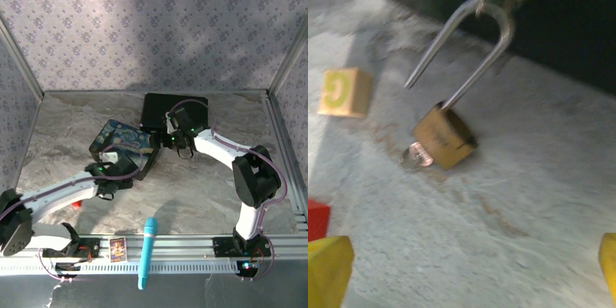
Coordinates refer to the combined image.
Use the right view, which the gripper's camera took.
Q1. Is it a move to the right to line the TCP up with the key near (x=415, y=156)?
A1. no

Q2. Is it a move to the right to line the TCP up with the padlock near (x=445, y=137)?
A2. no

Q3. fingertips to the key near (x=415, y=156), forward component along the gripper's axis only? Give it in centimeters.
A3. About 7.1 cm, forward only.

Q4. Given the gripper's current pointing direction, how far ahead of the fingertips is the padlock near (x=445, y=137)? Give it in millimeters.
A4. Approx. 50 mm.

